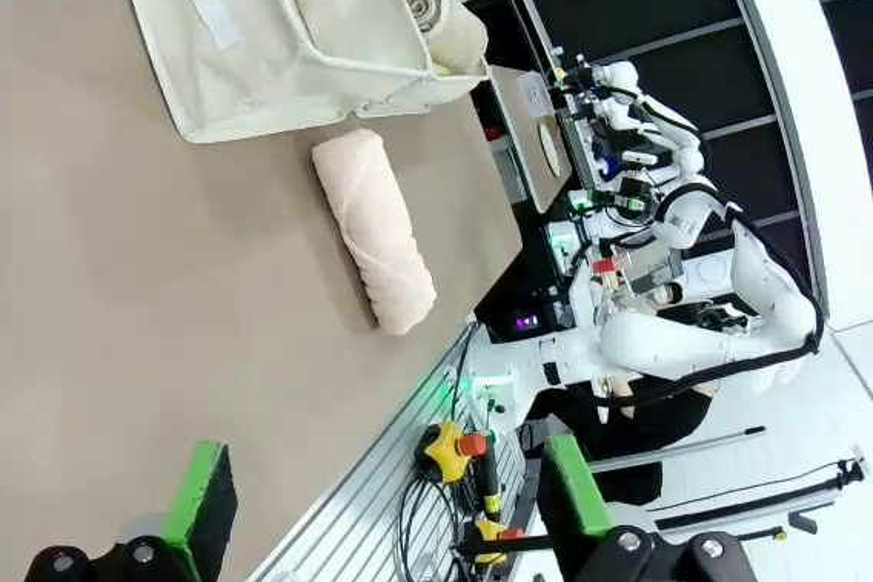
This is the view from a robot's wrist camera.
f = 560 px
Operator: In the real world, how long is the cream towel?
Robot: 209 mm.
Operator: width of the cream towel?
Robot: 70 mm.
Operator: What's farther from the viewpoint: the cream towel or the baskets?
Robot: The cream towel.
